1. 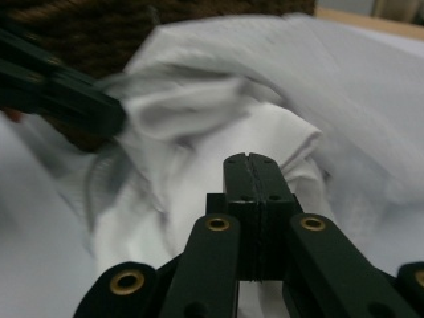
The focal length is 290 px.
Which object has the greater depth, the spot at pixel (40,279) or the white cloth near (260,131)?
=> The spot at pixel (40,279) is the more distant one.
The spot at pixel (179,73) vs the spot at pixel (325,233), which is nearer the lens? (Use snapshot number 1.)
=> That's the spot at pixel (325,233).
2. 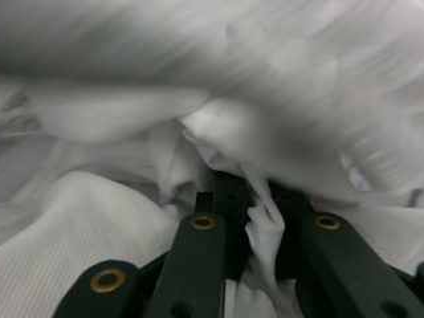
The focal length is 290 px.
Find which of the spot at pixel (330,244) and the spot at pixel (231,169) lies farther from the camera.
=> The spot at pixel (231,169), it's more distant.
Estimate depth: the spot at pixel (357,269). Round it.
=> 5 centimetres from the camera.
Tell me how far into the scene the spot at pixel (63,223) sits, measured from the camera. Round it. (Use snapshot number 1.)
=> Approximately 21 centimetres.
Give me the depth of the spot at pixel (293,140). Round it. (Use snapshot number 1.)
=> 11 centimetres, roughly.
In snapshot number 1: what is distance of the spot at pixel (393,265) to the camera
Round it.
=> I'd say 16 centimetres.
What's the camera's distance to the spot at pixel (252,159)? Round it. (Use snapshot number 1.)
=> Roughly 10 centimetres from the viewpoint.
